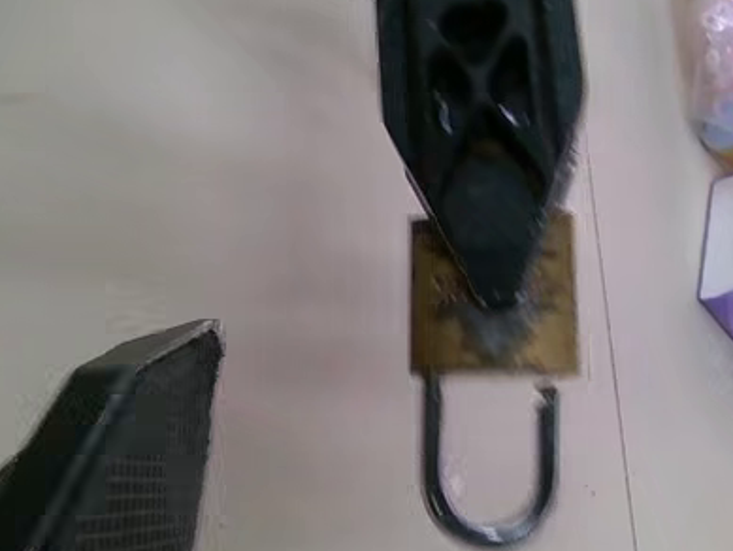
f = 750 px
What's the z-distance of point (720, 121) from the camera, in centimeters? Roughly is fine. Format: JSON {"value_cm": 39}
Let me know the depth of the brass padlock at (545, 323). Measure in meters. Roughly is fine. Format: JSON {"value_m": 0.11}
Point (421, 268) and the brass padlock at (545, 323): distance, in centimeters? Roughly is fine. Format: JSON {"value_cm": 2}
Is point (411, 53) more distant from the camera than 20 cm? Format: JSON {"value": false}
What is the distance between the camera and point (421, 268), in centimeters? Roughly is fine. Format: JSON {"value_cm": 11}
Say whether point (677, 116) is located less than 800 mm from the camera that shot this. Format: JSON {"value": true}
